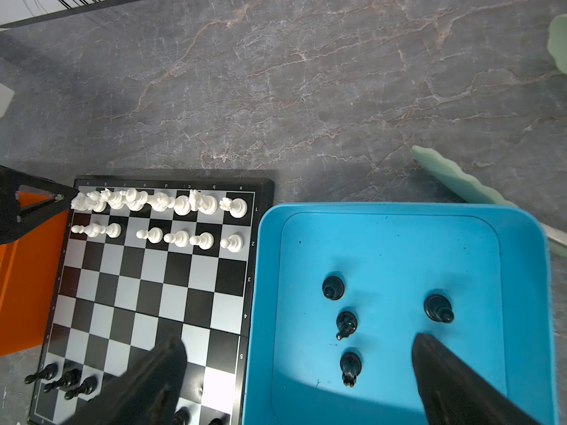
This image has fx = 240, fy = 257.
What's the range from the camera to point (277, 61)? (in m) 0.271 m
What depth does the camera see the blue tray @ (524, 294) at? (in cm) 14.2 cm
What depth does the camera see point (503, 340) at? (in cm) 16.7 cm
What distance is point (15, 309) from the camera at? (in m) 0.297 m
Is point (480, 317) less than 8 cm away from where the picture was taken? No
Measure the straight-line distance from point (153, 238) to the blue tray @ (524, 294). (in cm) 31.6 cm
